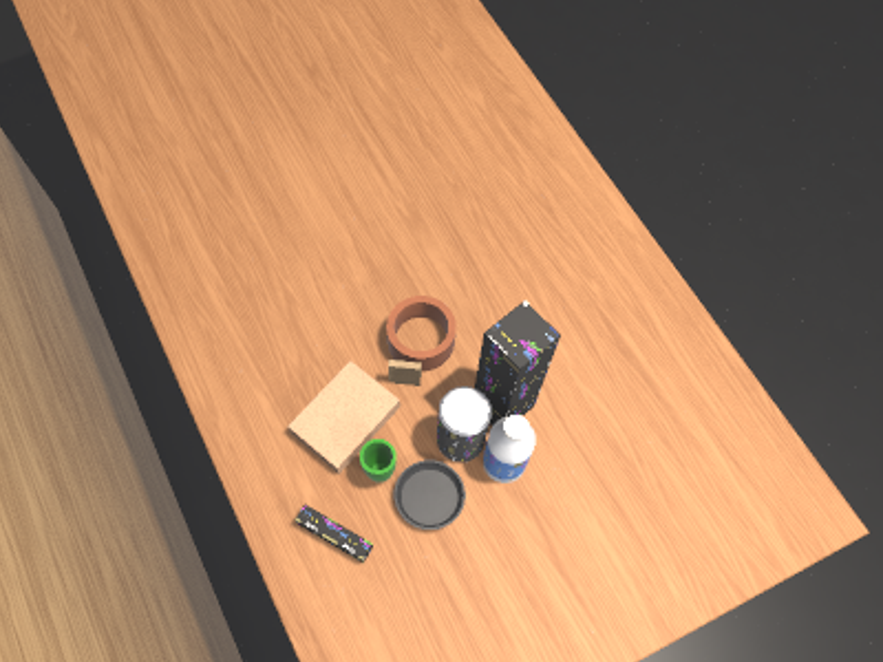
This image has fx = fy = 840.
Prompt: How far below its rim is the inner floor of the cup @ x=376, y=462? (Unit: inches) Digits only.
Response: 2.7

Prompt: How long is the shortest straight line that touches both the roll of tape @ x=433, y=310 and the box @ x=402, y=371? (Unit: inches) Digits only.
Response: 0.5

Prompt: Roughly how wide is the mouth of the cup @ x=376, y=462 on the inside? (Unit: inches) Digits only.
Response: 1.5

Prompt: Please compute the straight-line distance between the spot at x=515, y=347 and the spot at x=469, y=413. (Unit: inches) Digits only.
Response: 5.1

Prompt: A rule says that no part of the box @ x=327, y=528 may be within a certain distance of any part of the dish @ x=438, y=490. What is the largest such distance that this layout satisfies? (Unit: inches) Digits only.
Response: 2.1

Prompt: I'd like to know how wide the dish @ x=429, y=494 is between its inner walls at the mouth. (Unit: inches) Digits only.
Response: 3.5

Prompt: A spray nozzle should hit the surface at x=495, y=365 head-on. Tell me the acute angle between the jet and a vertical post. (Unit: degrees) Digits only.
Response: 90

